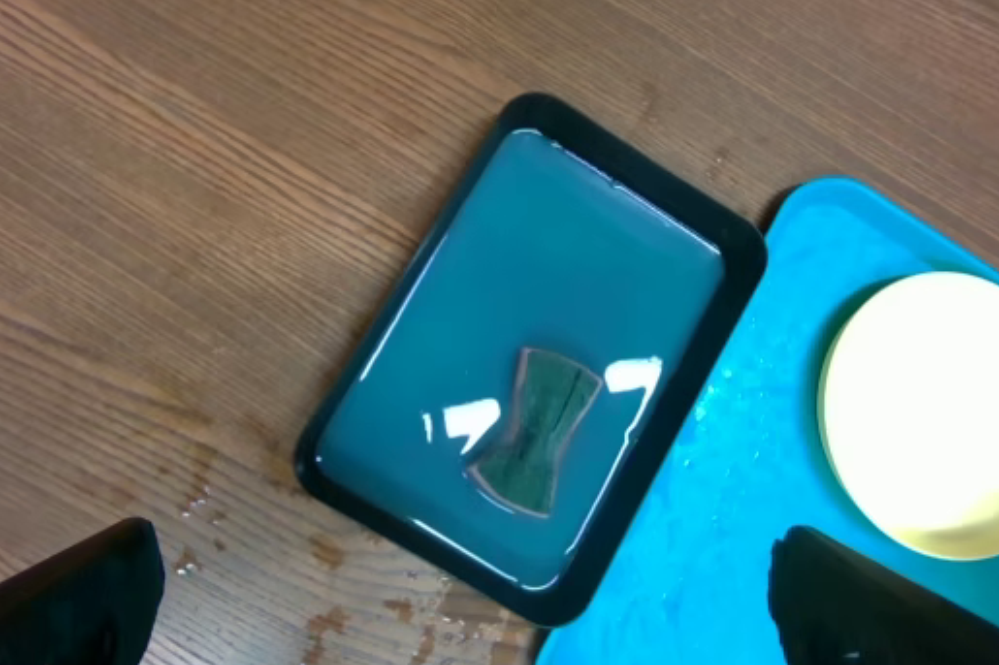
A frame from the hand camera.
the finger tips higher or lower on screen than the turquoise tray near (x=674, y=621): higher
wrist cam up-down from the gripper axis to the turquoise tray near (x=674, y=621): down 10.4 in
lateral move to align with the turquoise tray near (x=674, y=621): right 5.1 in
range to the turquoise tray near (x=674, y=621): 15.5 in
